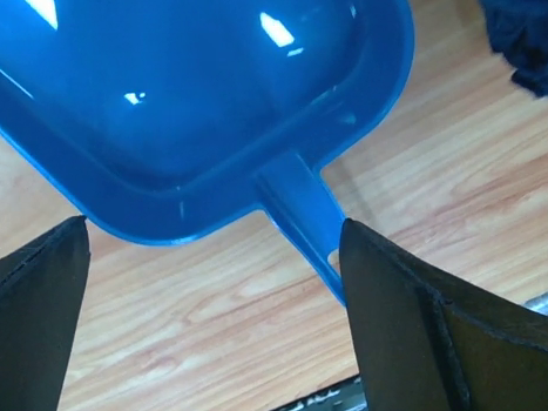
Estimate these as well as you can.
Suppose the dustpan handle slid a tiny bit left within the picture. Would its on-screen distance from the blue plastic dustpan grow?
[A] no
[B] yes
[A] no
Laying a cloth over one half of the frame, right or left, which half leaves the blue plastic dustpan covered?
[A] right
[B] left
[B] left
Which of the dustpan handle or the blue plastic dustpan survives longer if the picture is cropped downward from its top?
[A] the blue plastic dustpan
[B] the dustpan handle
[B] the dustpan handle
